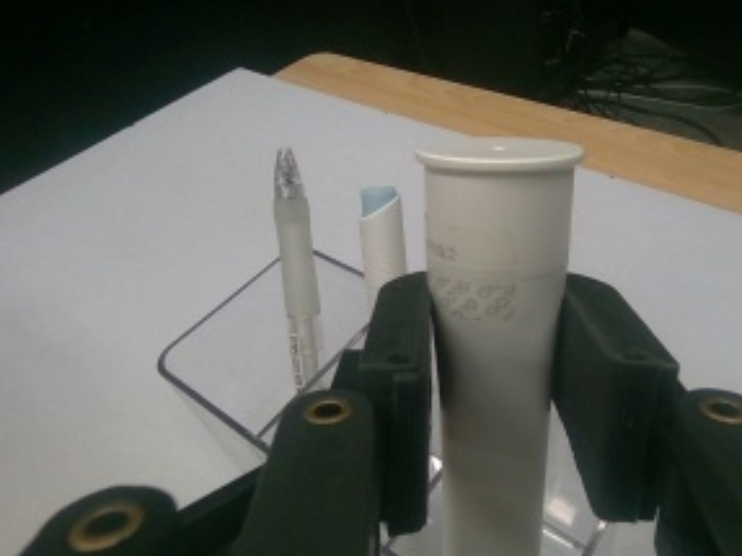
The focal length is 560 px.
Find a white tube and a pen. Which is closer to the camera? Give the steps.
White tube: pixel (383, 213), depth ≈ 15.6 cm
Pen: pixel (290, 203), depth ≈ 18.0 cm
Compare the depths: 15.6 < 18.0
Closer: white tube
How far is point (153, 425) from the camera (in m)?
0.271
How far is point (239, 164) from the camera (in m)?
0.436
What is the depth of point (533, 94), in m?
1.655
